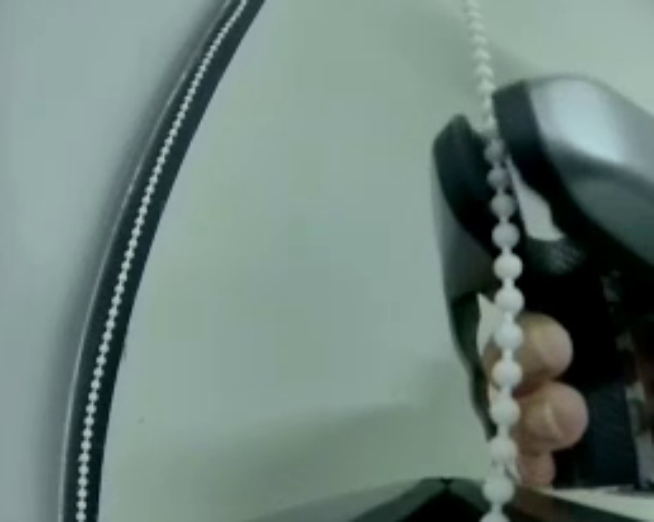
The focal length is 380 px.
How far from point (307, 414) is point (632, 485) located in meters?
0.14

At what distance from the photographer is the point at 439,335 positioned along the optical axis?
8.24 inches

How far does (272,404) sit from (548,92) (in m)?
0.17

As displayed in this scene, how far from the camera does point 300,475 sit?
174 mm

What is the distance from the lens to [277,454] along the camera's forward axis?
175 millimetres

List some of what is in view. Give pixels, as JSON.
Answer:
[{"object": "chain", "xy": [493, 490]}]

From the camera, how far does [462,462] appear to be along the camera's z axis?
193mm

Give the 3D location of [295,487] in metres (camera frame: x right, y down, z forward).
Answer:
(-0.020, 0.108, 0.172)

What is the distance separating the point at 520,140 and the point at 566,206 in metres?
0.01

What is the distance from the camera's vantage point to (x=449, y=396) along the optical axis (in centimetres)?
20.1

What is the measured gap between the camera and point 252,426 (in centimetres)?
17.5

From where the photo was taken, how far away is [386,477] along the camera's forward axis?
0.18 m

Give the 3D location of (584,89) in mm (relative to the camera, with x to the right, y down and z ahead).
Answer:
(39, -29, 50)

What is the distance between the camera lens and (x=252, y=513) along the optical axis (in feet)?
0.54

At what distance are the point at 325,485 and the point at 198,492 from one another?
2.36 inches
